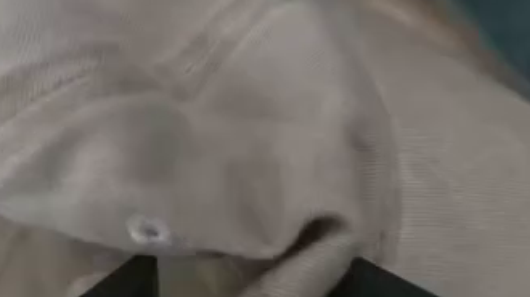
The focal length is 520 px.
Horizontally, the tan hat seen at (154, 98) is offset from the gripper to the left.
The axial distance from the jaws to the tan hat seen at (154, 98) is 1.9 centimeters.
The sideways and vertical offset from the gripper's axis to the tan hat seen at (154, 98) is 2.0 centimeters left and 3.5 centimeters up.
